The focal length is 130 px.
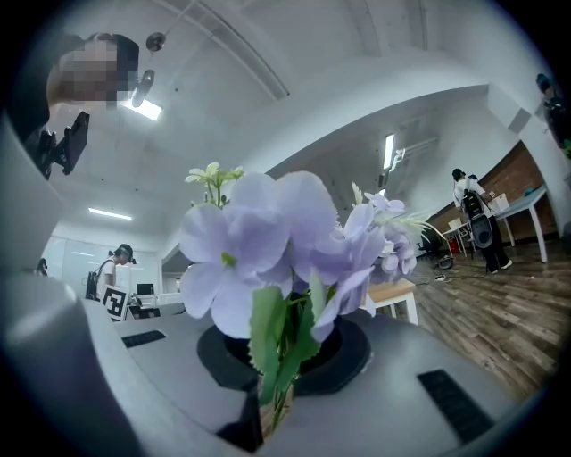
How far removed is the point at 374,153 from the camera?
3.115 m

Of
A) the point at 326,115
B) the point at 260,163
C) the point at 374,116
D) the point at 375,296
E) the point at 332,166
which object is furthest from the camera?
the point at 332,166

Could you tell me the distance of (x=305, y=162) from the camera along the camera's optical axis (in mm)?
1461

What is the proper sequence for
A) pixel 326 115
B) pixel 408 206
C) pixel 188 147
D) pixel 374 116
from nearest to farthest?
pixel 374 116, pixel 326 115, pixel 188 147, pixel 408 206

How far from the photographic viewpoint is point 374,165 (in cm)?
364.4

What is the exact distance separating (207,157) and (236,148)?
3.211 ft

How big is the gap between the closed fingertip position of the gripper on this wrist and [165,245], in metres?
5.384

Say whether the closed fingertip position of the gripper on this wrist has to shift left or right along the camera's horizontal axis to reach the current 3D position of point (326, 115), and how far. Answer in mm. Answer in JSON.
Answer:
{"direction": "right", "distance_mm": 431}

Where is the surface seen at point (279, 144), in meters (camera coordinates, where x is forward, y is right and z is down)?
(1.471, -0.088, -0.991)

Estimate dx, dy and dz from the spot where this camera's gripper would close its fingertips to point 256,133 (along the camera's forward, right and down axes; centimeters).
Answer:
(168.3, -45.9, -147.3)

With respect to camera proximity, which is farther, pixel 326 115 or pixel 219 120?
pixel 219 120

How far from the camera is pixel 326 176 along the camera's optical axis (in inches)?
153.75

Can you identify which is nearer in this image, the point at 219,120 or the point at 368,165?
the point at 219,120

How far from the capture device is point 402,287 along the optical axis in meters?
0.623

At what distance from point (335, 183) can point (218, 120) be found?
3800mm

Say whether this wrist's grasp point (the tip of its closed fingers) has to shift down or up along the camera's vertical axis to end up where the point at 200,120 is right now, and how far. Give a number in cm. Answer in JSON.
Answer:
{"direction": "up", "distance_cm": 186.5}

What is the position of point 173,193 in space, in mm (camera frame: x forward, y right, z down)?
(2973, -3089, -906)

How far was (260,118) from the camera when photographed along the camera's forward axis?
1.819m

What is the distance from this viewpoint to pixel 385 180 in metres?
3.407

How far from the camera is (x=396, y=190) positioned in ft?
16.295

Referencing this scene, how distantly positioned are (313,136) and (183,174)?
3.075 meters

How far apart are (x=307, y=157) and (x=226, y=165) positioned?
146.6 cm

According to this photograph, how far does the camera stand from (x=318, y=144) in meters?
1.233

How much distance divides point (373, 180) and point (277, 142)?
4.607 meters

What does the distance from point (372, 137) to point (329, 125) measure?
8.157 feet

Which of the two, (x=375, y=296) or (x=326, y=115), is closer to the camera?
(x=375, y=296)

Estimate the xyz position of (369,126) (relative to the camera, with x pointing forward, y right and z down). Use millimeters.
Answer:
(1058, 845, -1024)
